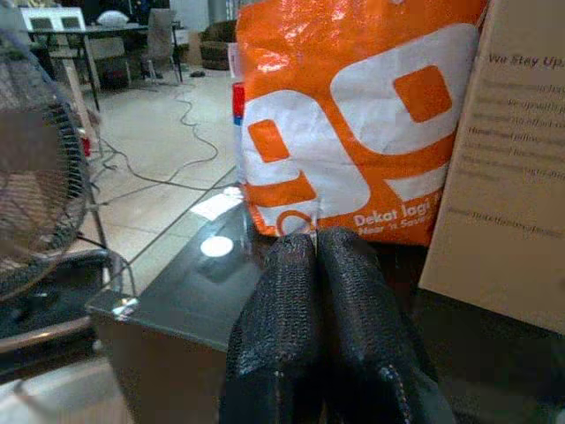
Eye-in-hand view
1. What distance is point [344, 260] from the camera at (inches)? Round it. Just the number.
3
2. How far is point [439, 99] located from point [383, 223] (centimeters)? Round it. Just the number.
15
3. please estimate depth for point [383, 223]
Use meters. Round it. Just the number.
0.42
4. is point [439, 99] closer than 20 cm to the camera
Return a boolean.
False
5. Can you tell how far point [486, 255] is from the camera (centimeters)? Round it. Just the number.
34
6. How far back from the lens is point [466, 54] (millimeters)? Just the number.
347
